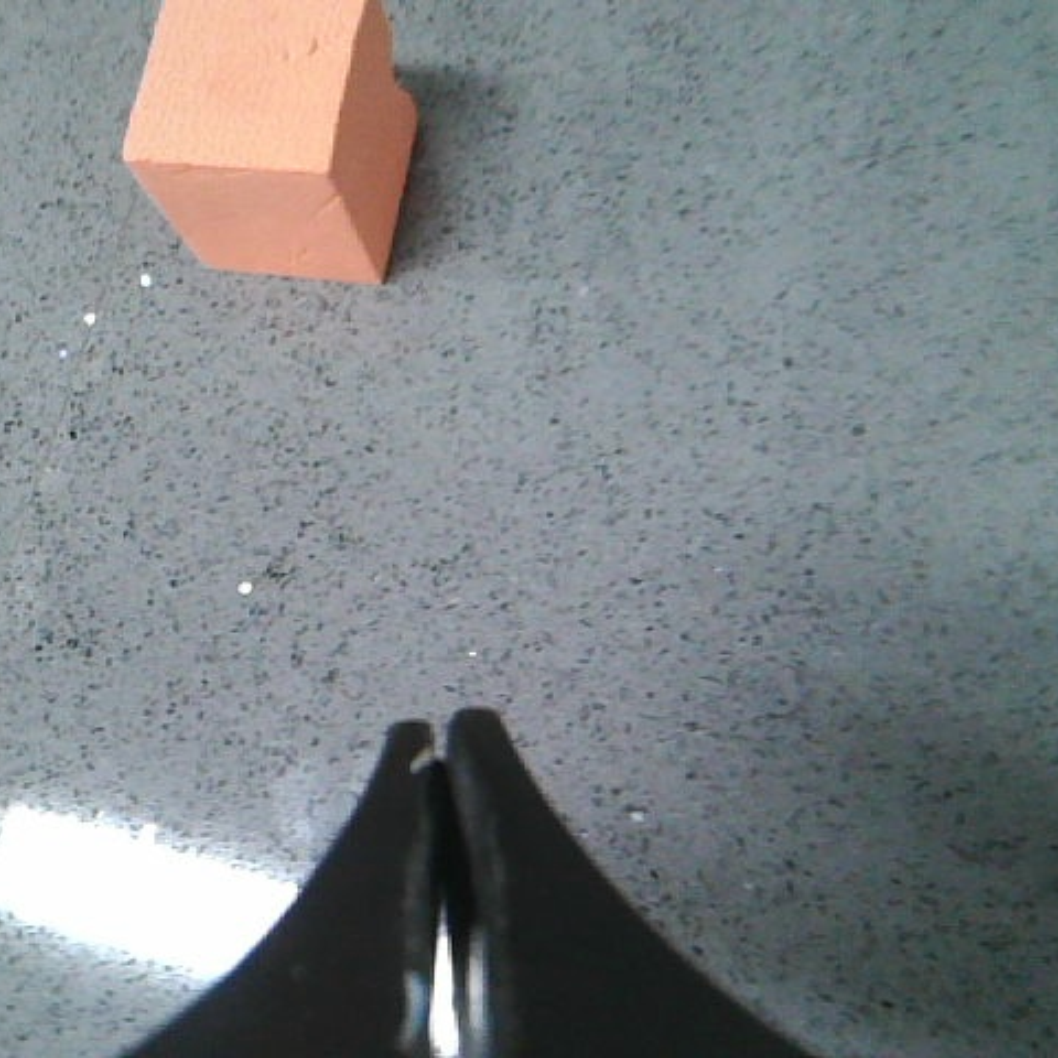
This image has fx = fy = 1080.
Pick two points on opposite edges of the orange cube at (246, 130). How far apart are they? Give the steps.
True span ≈ 8.7 cm
Edge pixels: (130, 120), (411, 145)
Span in pixels = √((411 - 130)² + (145 - 120)²) = 282 px
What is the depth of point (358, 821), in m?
0.09
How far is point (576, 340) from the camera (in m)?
0.32
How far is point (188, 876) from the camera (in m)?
0.30
